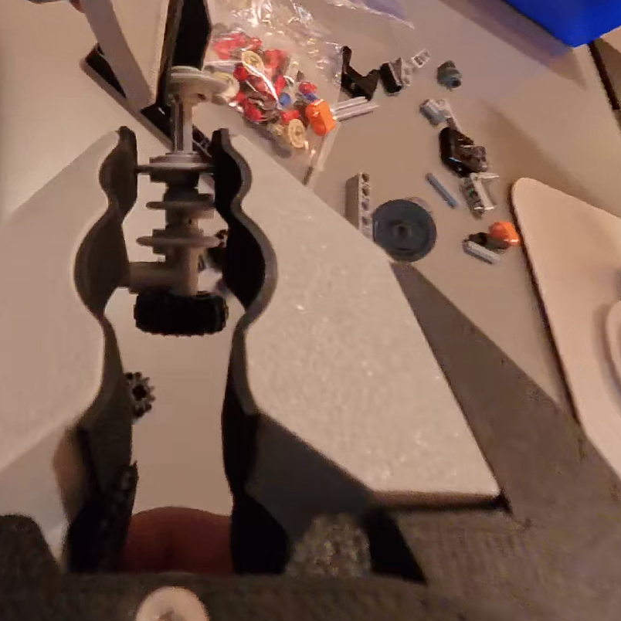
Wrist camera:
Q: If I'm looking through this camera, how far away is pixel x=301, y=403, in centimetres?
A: About 7.7cm
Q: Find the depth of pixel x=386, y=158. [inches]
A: About 12.7in
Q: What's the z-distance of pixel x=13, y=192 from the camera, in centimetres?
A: About 17.8cm
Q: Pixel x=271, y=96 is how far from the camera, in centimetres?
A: About 26.3cm
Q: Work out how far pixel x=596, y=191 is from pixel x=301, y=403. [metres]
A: About 0.462m
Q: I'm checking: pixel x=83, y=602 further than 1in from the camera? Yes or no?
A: Yes
